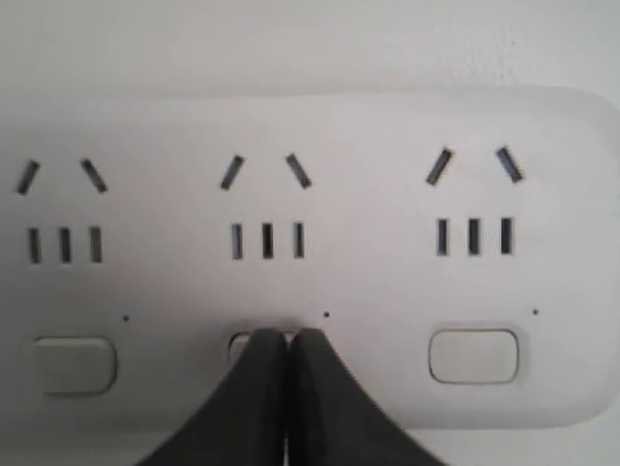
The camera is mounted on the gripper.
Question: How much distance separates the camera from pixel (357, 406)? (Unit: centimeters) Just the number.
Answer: 8.8

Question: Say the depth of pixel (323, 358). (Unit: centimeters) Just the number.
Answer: 10.3

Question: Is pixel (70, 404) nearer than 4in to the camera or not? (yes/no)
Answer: no

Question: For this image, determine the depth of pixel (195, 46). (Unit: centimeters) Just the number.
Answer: 12.8

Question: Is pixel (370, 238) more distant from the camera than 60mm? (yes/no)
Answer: yes

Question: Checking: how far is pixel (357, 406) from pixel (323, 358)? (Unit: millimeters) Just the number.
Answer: 16

